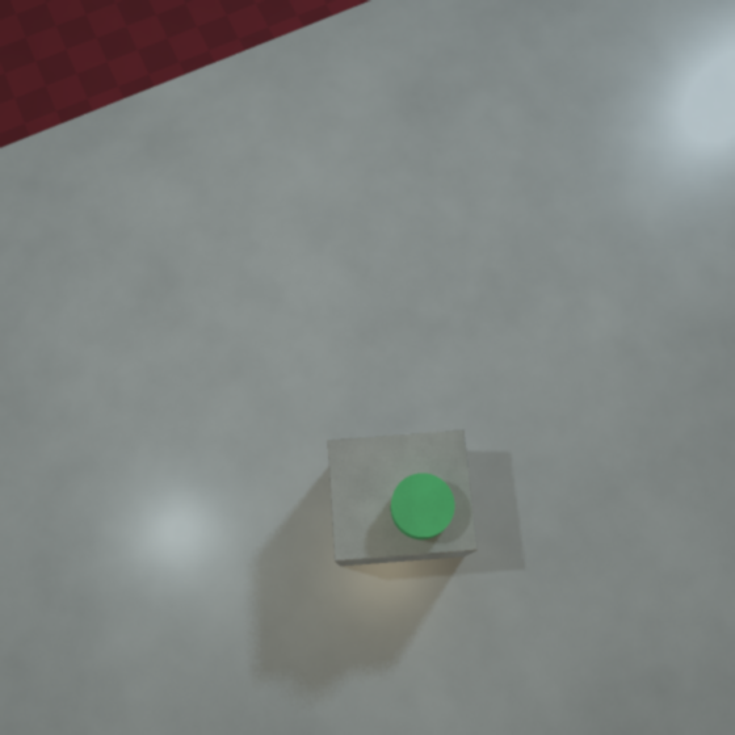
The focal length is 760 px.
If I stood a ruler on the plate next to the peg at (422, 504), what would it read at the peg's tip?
0.7 in
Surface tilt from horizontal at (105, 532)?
0 degrees
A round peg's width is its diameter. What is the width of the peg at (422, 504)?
1.3 in
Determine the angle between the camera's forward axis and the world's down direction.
17 degrees
